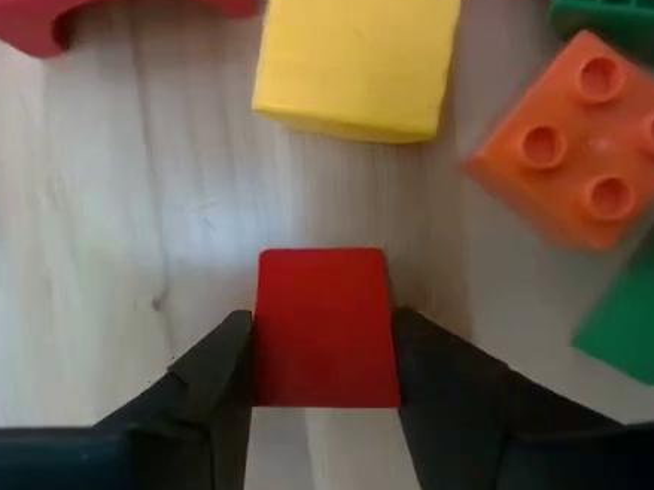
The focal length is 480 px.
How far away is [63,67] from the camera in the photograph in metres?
0.12

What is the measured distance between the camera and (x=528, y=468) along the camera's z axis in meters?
0.06

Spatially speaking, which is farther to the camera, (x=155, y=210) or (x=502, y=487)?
(x=155, y=210)

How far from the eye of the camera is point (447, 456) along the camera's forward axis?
0.08m

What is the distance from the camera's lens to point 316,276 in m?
0.11

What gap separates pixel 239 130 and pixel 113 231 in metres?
0.04

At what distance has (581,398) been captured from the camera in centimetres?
12.3

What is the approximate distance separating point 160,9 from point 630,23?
0.10m

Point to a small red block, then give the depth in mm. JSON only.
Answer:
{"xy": [325, 325], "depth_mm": 102}

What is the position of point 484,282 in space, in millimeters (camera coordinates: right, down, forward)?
(38, 9, 121)

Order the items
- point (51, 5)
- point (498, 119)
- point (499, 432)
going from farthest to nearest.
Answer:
point (498, 119) → point (51, 5) → point (499, 432)

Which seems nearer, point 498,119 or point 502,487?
point 502,487

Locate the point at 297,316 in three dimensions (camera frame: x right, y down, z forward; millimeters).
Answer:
(-7, 15, 103)

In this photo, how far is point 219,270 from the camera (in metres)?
0.12

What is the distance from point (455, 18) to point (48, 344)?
0.13 meters

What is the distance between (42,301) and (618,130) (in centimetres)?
14.0

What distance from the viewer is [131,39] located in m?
0.12

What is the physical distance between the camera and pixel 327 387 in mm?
95
